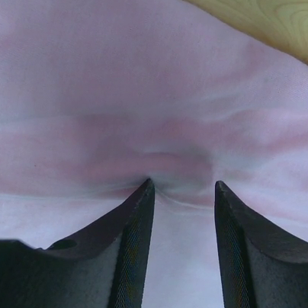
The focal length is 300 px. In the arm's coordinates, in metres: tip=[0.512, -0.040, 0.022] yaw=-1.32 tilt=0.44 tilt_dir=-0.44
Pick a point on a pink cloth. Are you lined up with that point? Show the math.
Pink cloth: at (166, 76)
Going straight down, the gripper lands at: (179, 178)
Gap right in the image ≈ -0.006 m
Gap up in the image ≈ 0.055 m
Image right, in the arm's axes = (cos(yaw), sin(yaw)) = (cos(-1.32), sin(-1.32)) = (0.248, -0.969)
Image up, in the arm's axes = (-sin(yaw), cos(yaw)) = (0.969, 0.248)
Move = gap right · image right + gap up · image up = -0.006 · (0.248, -0.969) + 0.055 · (0.969, 0.248) = (0.052, 0.019) m
Goal = tip + move = (0.512, -0.040) + (0.052, 0.019) = (0.564, -0.021) m
Distance to move = √(0.052² + 0.019²) = 0.055 m
Lined up (within 0.02 m)? 0.055 ≥ 0.02, so no
